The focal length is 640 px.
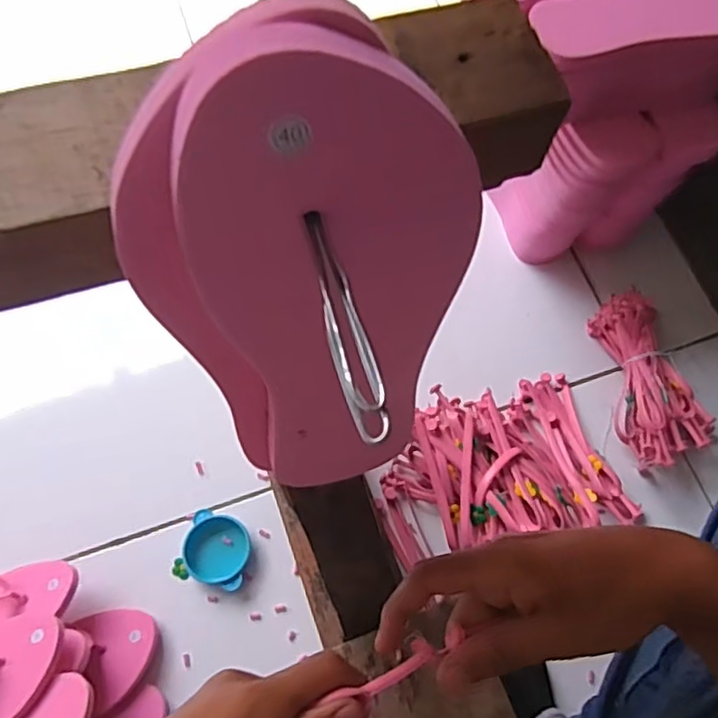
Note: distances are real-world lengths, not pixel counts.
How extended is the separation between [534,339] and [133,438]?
0.524 metres

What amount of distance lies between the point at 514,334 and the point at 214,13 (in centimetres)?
70.5

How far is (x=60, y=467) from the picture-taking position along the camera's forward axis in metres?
0.791

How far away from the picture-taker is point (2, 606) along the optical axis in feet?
2.051

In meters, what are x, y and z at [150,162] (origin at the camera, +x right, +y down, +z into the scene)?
(-0.055, -0.052, 0.177)

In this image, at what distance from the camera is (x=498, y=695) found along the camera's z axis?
1.820 ft

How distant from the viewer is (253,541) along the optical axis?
0.706 m

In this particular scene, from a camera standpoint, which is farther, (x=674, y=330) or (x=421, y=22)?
(x=674, y=330)

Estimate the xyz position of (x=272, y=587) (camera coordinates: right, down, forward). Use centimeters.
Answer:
(-9.1, 24.7, 69.1)

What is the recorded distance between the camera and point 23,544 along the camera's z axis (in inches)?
29.72

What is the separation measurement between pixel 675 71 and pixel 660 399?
34.0 cm

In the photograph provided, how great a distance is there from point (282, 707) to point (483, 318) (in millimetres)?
600

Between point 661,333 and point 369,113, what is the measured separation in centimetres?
74.6

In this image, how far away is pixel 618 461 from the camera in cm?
73.4

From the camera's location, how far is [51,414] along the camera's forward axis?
792 mm

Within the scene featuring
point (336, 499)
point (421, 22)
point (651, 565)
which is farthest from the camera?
point (336, 499)

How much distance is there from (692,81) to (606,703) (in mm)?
583

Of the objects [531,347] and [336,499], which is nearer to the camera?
[336,499]

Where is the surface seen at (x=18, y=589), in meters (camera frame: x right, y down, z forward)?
(-0.329, 0.226, 0.640)

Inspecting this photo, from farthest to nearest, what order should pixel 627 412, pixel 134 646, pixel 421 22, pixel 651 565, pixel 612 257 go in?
pixel 612 257
pixel 627 412
pixel 134 646
pixel 651 565
pixel 421 22

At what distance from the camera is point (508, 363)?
2.618 ft

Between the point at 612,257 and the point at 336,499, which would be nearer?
the point at 336,499

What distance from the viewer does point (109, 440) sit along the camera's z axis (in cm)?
82.2
